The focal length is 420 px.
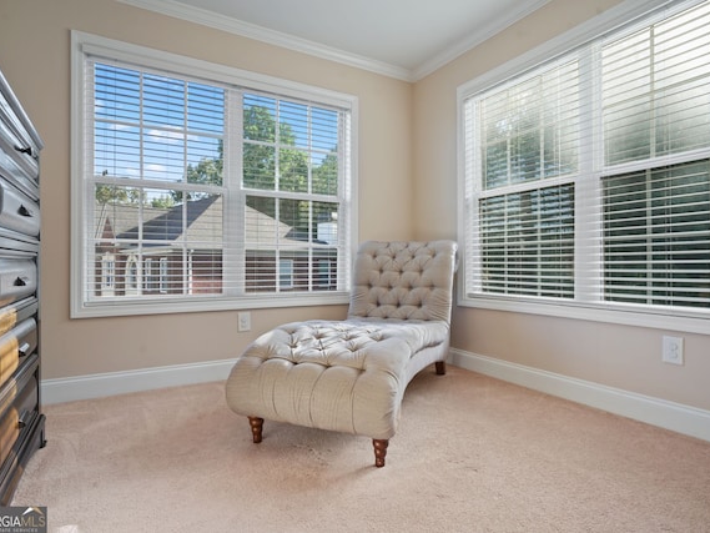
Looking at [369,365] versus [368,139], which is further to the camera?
[368,139]

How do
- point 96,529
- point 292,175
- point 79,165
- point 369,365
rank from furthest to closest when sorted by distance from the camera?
point 292,175
point 79,165
point 369,365
point 96,529

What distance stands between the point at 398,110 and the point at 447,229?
121 cm

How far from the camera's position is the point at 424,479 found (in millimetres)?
1593

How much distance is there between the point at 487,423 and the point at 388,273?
1.34m

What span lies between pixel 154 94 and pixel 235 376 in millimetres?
2068

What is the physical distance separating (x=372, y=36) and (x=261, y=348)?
2.54 m

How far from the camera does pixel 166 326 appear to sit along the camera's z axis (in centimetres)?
286

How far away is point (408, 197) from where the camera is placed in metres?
3.83

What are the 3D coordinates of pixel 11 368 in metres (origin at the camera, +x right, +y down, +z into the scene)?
(-1.19, 0.36, 1.48)

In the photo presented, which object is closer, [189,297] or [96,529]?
[96,529]

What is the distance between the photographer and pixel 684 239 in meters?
2.05

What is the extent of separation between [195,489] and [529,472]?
4.23 ft

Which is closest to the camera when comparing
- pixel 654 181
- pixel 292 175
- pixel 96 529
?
pixel 96 529

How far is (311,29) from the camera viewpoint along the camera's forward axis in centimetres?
308

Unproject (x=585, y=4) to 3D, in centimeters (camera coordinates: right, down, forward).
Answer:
(136, -154, 241)

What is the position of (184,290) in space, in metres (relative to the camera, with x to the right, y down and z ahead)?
(-1.19, 0.17, 2.94)

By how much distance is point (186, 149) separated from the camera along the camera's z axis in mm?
2932

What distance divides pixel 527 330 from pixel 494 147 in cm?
137

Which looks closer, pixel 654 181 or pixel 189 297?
pixel 654 181

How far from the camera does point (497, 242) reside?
10.2 feet

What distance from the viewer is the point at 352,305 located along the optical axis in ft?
10.5

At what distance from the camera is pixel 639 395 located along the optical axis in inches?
86.0
